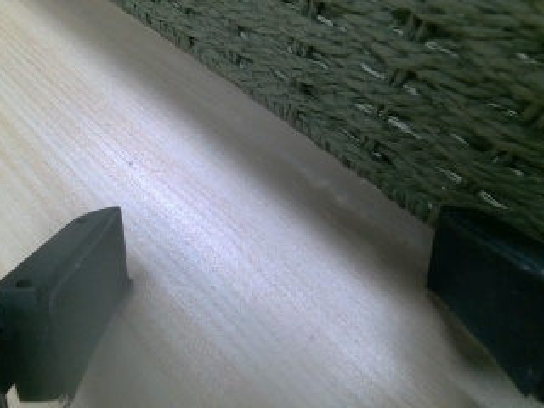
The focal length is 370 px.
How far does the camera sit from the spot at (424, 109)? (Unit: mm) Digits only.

87

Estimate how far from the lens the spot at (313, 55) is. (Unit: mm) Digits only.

99

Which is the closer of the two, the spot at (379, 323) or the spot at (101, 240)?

spot at (101, 240)

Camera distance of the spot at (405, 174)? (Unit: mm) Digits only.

104

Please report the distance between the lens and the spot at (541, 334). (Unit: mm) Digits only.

64

